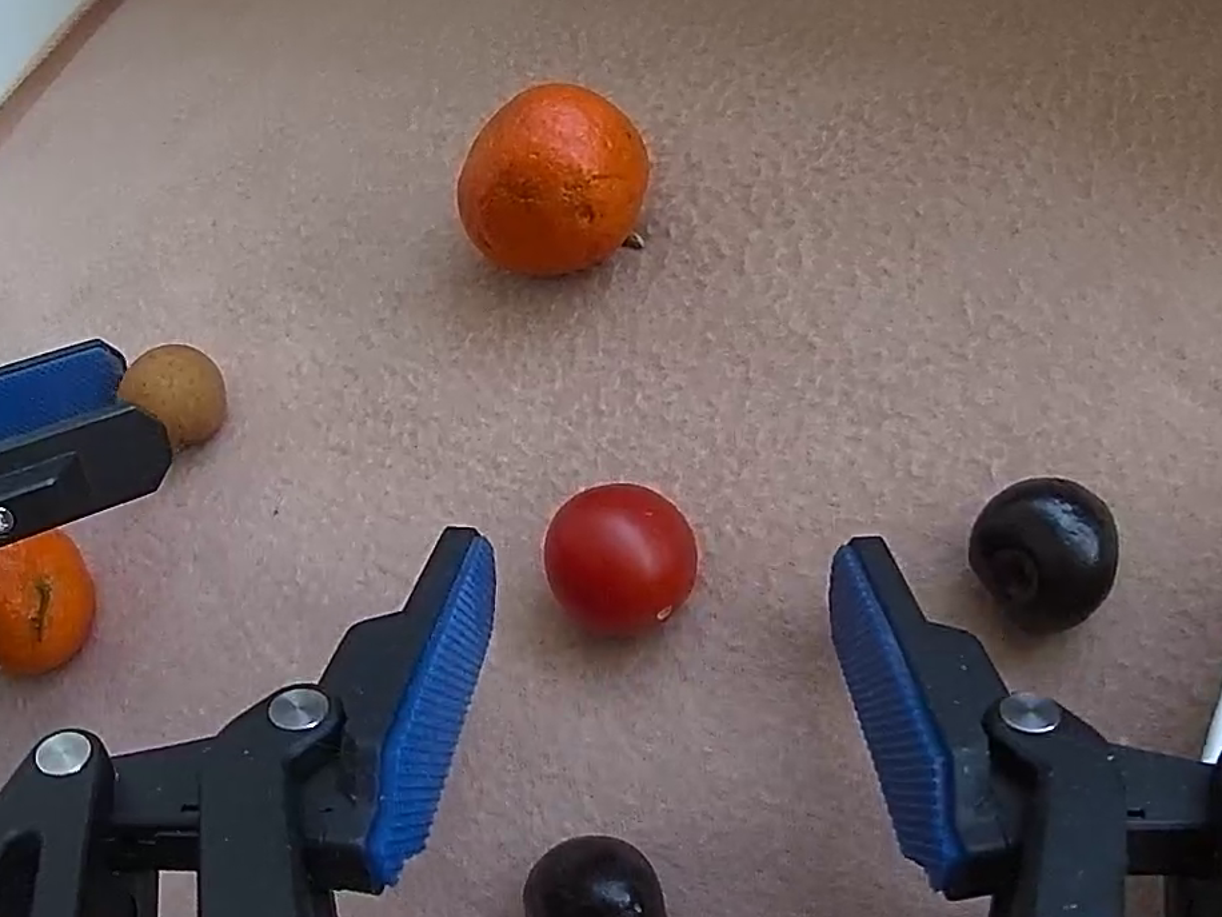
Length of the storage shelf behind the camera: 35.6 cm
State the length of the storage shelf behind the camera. The storage shelf is 35.6 cm long.
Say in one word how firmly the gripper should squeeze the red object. Gently
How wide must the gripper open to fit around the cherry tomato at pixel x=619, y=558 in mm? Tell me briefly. I'd say 24 millimeters.
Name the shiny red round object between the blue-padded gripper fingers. It is a small tomato.
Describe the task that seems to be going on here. A gripper seems to be about to pick up a small red tomato from among other round items.
